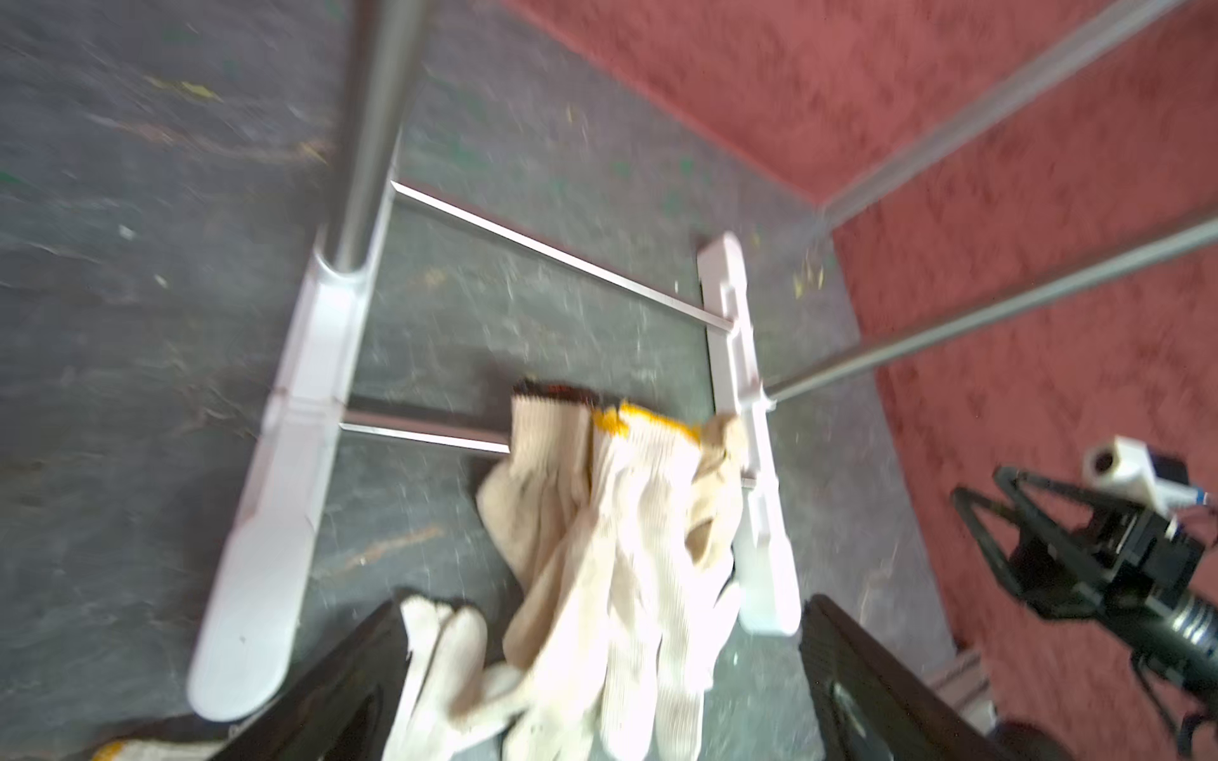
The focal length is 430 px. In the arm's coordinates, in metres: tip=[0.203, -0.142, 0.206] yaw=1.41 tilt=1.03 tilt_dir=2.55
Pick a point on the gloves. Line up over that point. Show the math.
Gloves: pixel (626, 527)
Spot straight below the gripper: (406, 598)
Error right in the picture: about 0.121 m
Error up in the picture: about 0.039 m
Picture right, in the arm's axes = (cos(yaw), sin(yaw)) = (cos(1.41), sin(1.41)) = (0.160, 0.987)
Picture up, in the arm's axes = (-sin(yaw), cos(yaw)) = (-0.987, 0.160)
Move = error right * picture right + error up * picture up = 0.121 * (0.160, 0.987) + 0.039 * (-0.987, 0.160) = (-0.019, 0.126) m
New position = tip + move = (0.203, -0.142) + (-0.019, 0.126) = (0.184, -0.016) m
Distance to move = sqrt((-0.019)^2 + 0.126^2) = 0.127 m
Lined up before the move (within 0.02 m)? 0.127 >= 0.02, so no
